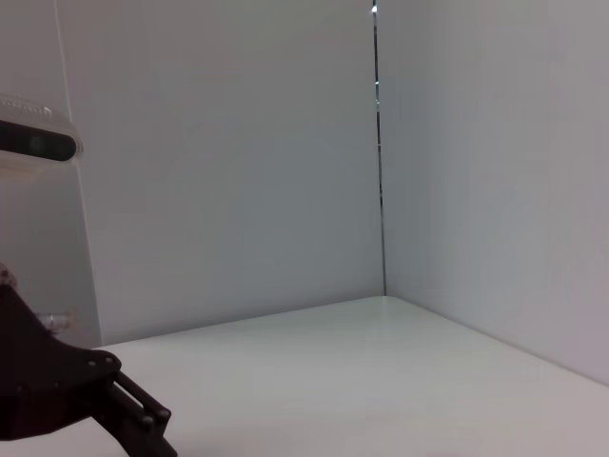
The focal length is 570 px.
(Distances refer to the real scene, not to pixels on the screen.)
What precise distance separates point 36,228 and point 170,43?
273mm

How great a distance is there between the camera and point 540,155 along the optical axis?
1.833 ft

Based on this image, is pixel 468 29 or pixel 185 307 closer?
pixel 468 29

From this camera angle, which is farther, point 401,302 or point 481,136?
point 401,302

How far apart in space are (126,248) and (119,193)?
7.0 centimetres

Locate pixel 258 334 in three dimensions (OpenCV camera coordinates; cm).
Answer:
(-6.7, 13.3, 72.9)

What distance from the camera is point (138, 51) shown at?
2.272 feet

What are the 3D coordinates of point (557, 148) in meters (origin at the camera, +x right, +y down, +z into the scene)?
(0.228, -0.076, 0.539)

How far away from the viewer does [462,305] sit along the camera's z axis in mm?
706

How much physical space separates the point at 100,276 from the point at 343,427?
0.389 metres

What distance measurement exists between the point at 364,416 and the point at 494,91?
35.5cm

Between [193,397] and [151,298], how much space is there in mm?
225

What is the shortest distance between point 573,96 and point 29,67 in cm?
56.7

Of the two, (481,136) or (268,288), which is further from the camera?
(268,288)

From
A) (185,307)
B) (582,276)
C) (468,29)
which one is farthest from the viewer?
(185,307)

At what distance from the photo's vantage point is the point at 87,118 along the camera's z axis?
0.683 m

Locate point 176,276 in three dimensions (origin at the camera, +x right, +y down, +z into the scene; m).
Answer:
(-0.176, 0.061, 0.755)

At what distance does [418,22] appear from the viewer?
28.19 inches

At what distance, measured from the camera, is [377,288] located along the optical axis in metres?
0.880

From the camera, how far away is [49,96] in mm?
664

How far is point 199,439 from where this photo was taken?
0.474m

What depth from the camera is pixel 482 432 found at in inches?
18.02

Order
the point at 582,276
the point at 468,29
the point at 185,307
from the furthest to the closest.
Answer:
1. the point at 185,307
2. the point at 468,29
3. the point at 582,276
